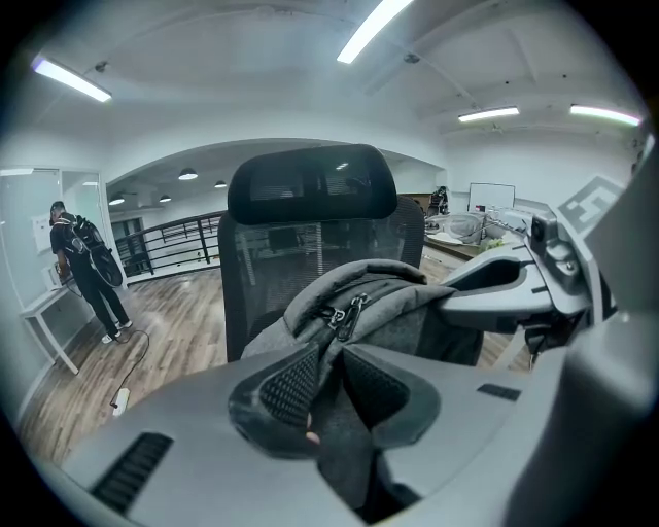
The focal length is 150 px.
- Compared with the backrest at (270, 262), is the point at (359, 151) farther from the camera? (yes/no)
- no
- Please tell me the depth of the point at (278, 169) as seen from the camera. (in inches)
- 11.7 inches
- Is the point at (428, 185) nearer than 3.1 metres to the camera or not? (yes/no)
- no
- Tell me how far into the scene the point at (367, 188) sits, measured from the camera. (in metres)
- 0.282 metres
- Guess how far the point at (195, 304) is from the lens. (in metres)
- 1.510 metres
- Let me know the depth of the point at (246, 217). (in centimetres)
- 31.6 centimetres
